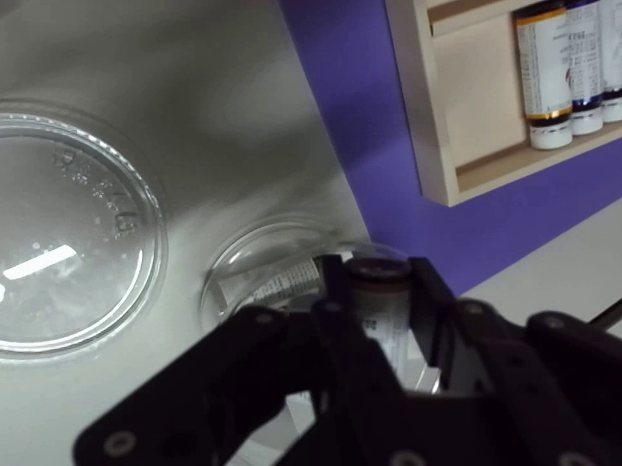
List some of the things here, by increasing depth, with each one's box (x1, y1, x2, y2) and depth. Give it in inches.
1. clear plastic lid: [200, 217, 336, 332], 10.3 in
2. clear plastic container: [200, 218, 437, 466], 10.4 in
3. white plastic cap: [529, 122, 573, 150], 10.8 in
4. white plastic cap: [571, 107, 603, 135], 11.0 in

